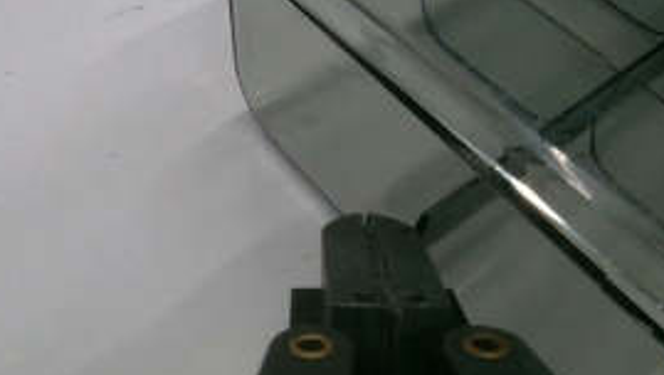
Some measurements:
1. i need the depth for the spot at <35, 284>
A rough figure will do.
4 inches
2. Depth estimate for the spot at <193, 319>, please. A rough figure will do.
4 inches
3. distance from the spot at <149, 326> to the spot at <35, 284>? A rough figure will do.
1 inch
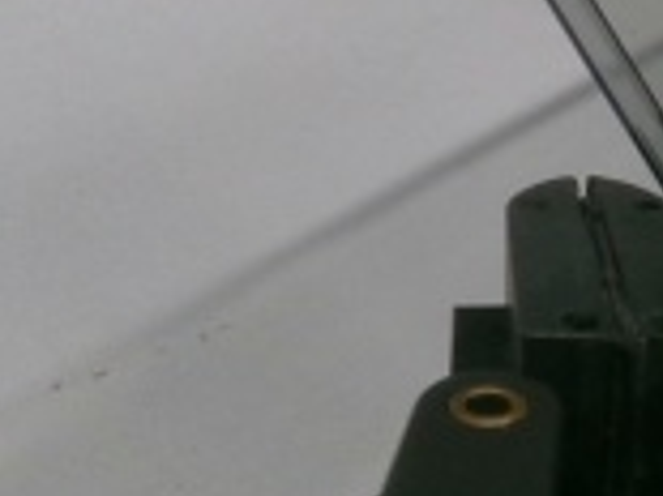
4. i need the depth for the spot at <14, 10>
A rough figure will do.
7 inches
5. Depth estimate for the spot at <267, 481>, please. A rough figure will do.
5 inches
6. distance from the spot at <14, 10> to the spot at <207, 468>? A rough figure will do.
4 inches
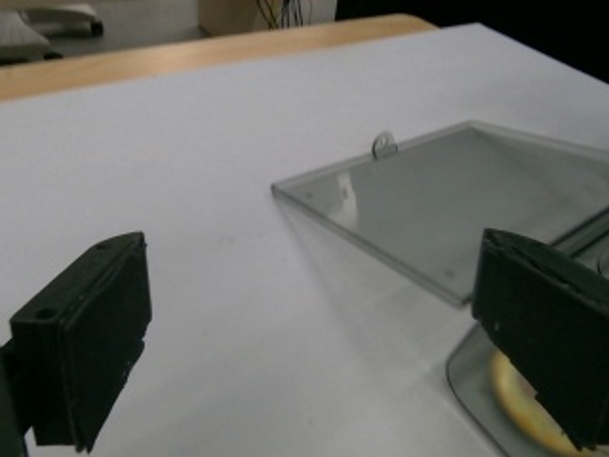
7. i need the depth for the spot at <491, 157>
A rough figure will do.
12 inches
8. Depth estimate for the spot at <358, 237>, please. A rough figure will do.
9 inches
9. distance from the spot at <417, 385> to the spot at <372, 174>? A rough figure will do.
5 inches
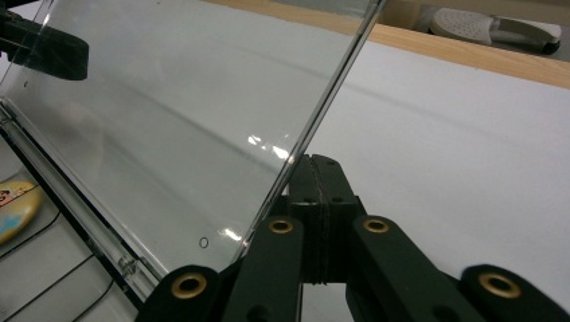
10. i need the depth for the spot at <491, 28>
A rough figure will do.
57 inches
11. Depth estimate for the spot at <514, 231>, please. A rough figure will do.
5 inches
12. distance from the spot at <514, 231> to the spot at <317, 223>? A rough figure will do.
5 inches
